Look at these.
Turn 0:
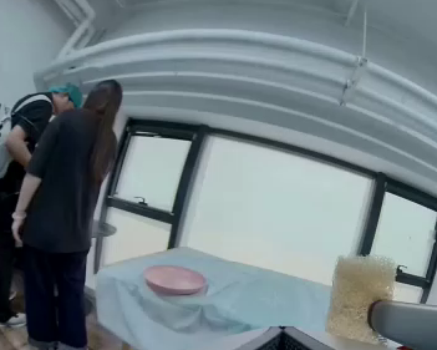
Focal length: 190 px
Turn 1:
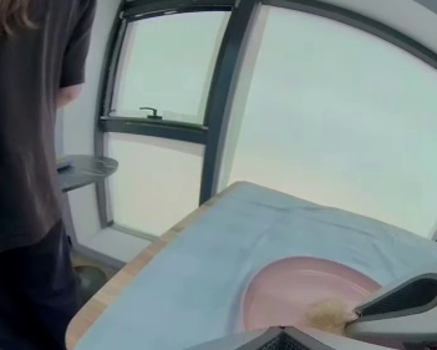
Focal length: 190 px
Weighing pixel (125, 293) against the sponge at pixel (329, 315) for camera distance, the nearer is the sponge at pixel (329, 315).
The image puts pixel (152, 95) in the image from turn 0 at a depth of 1.80 m.
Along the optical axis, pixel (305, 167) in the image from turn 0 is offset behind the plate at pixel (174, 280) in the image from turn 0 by 0.87 m.
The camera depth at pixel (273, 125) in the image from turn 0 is 1.40 m.
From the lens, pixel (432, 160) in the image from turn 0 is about 0.95 m away.
